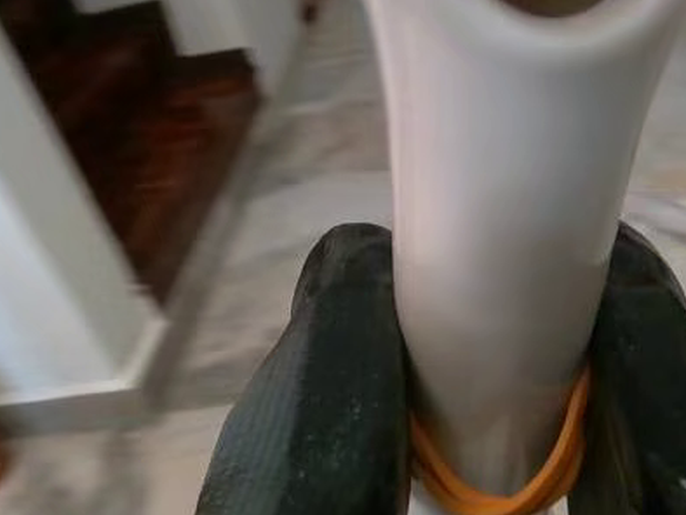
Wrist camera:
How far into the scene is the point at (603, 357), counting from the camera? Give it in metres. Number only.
0.066
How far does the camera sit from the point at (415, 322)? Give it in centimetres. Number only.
6.8
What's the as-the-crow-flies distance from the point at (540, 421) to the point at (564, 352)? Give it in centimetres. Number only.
0.8
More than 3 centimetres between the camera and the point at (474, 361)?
yes
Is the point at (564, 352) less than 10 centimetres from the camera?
yes
